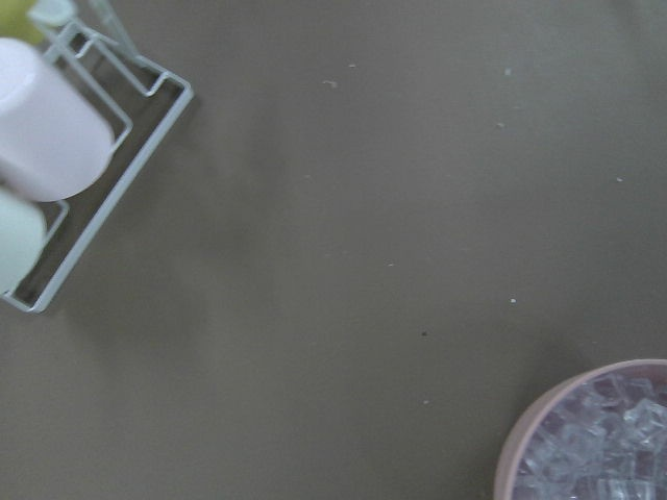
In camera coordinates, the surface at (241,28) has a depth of 456 millimetres.
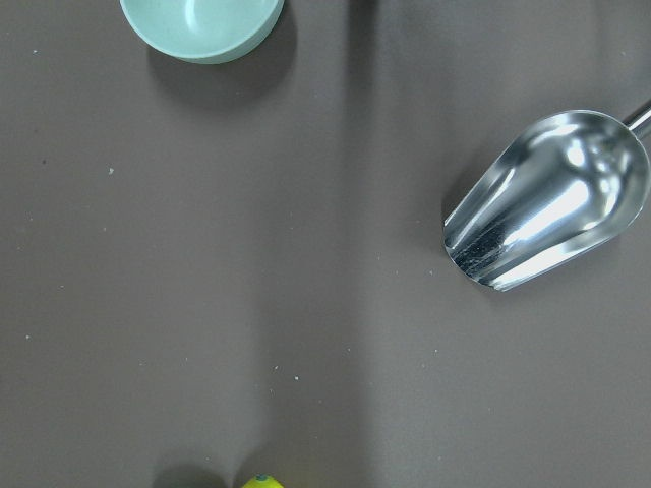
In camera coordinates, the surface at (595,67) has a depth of 366 millimetres.
